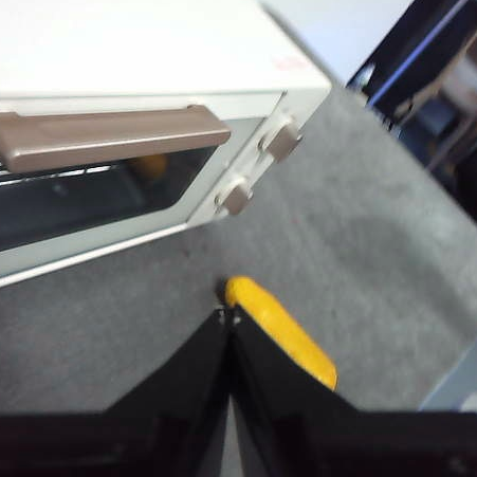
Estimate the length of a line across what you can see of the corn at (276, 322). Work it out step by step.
Actual size ≈ 13.2 cm
Edges: (227, 279), (336, 375)
Apparent size = sqrt((336 - 227)^2 + (375 - 279)^2) = 145 px
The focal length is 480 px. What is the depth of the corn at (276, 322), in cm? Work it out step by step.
Distance from the camera = focal length * actual size / apparent size = 480 * 13.2 / 145 = 43.7 cm
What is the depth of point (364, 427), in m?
0.054
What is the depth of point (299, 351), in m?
0.428
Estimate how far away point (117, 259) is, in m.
0.433
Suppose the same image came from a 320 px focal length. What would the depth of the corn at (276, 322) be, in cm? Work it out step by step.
Distance from the camera = focal length * actual size / apparent size = 320 * 13.2 / 145 = 29.1 cm
